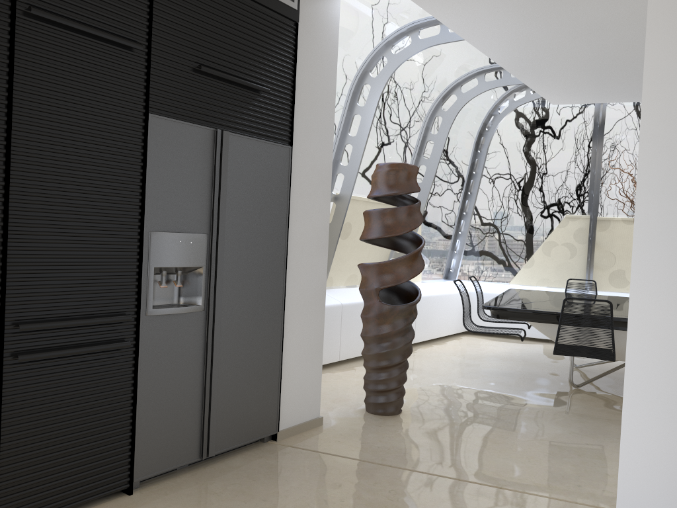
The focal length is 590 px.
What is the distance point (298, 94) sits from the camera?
3.60m

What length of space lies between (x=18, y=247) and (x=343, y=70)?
12.5 ft

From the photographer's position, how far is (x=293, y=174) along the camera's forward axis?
3.60 m

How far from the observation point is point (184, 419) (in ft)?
9.86

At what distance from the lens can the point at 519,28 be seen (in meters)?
4.38

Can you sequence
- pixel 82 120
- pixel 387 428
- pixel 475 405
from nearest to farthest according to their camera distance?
pixel 82 120, pixel 387 428, pixel 475 405

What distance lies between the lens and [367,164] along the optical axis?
6329 mm

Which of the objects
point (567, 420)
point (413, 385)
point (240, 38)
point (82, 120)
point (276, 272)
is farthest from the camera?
point (413, 385)

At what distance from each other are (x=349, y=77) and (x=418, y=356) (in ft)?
10.1

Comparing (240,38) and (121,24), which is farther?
(240,38)

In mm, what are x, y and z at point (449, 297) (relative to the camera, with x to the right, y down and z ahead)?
(1466, 582, 7759)

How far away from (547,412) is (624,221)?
4208 mm

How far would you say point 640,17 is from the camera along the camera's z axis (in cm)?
408

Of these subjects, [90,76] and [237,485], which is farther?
[237,485]

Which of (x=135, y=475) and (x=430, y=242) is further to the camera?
(x=430, y=242)

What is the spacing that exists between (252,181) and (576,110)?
568 centimetres

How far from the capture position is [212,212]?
10.1 feet

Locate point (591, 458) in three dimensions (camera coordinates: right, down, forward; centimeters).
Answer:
(154, 125, 357)

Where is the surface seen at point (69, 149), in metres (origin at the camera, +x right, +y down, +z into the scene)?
(-1.12, -0.44, 2.45)

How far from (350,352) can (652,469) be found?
14.7ft

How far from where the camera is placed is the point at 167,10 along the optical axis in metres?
2.79

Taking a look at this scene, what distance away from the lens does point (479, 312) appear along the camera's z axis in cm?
658

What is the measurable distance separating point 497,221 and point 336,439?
5.53m
